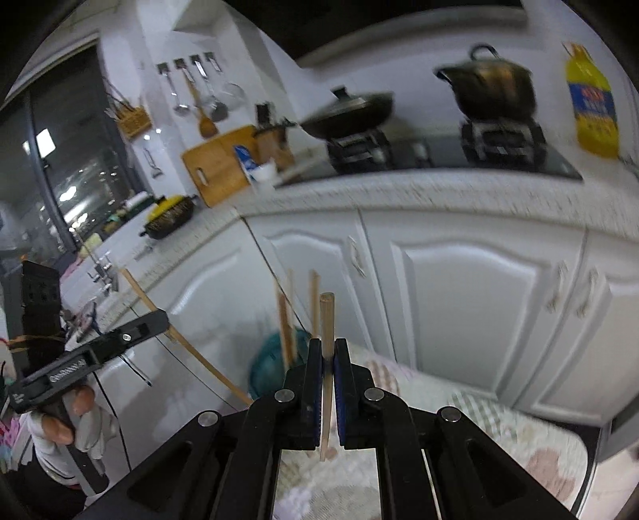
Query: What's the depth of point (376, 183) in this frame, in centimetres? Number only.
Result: 40.5
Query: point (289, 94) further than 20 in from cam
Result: yep
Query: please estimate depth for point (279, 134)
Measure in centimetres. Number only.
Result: 89.3
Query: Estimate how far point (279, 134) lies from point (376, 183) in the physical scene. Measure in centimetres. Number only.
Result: 72.0
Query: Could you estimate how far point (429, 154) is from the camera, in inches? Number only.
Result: 17.8
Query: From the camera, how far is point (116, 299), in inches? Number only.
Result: 19.6
